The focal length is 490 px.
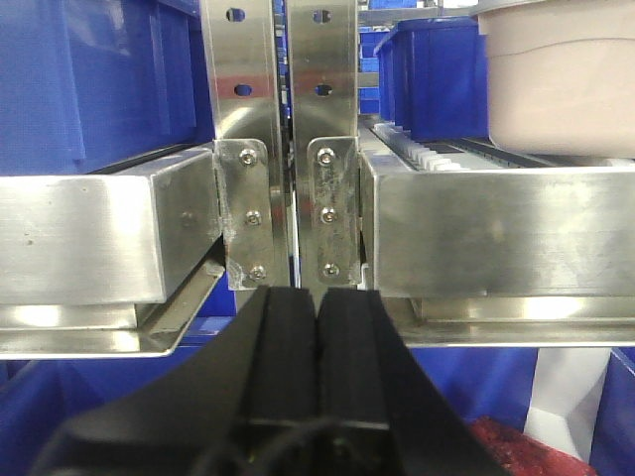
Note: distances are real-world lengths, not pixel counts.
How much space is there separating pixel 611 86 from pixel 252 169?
0.315 meters

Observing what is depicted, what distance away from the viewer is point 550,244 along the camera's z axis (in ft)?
0.833

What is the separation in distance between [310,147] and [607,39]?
272mm

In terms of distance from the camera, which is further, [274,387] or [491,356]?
[491,356]

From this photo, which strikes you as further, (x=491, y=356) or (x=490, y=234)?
(x=491, y=356)

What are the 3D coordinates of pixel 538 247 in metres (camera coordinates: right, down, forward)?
(0.120, 0.016, 0.255)

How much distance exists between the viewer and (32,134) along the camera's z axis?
343 mm

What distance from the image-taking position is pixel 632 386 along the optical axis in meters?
0.750

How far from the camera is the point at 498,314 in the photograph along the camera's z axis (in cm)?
29.1

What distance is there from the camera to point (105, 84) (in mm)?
418

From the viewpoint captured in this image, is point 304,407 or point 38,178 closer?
point 304,407

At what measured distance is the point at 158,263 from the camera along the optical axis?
0.260 meters

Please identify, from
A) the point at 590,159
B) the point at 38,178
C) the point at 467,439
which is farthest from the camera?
the point at 590,159

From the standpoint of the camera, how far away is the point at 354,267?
411 mm

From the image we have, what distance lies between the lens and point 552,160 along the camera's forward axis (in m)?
0.490

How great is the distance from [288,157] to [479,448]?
1.074ft

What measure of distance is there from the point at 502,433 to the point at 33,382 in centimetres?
76.7

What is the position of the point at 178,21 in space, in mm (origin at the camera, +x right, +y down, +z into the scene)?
(-149, -228, 577)

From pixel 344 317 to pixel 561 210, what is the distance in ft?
0.639

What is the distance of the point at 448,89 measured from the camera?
71.1 cm

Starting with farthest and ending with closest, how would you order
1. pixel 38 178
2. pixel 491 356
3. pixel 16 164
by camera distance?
pixel 491 356, pixel 16 164, pixel 38 178

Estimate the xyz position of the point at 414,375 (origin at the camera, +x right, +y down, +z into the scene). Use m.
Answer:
(0.018, 0.026, 0.081)

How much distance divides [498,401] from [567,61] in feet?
2.023
